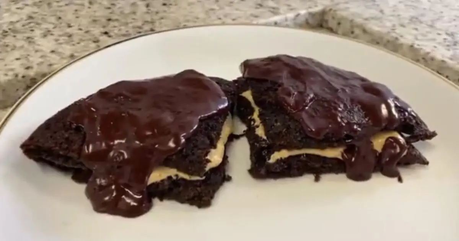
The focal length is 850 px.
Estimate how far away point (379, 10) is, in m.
0.541
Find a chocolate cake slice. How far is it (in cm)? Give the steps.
Pixel: (144, 141)
Opposite edges: (30, 158), (231, 126)
Apparent span = sqrt((231 - 30)^2 + (158 - 126)^2) = 204 px
Real span: about 9.5 cm
Distance from the camera = focal length * real span / apparent span = 850 * 9.5 / 204 = 39.6 cm
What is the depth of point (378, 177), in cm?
41.2
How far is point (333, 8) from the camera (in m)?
0.535
